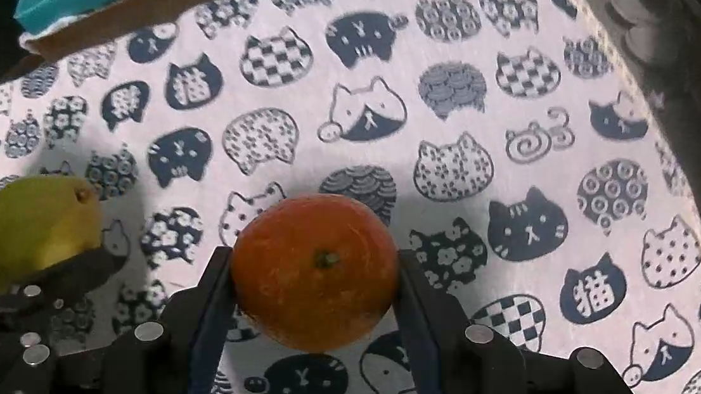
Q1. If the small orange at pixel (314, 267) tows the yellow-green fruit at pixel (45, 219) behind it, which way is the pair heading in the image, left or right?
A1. right

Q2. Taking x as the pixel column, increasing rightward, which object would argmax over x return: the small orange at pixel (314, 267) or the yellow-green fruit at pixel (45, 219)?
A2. the small orange

